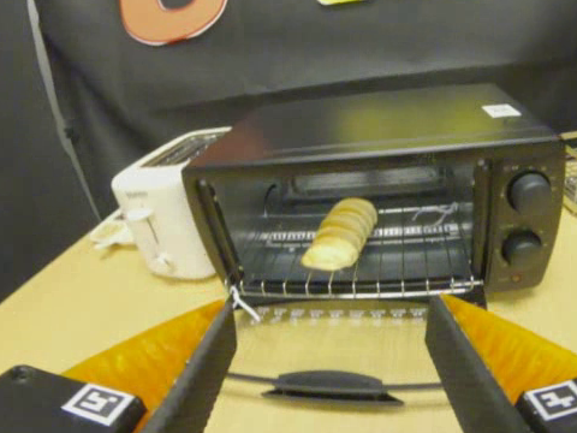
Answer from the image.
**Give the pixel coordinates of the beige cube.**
Not in the image

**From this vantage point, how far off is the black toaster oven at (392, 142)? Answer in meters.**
0.296 m

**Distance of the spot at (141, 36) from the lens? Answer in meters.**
0.726 m

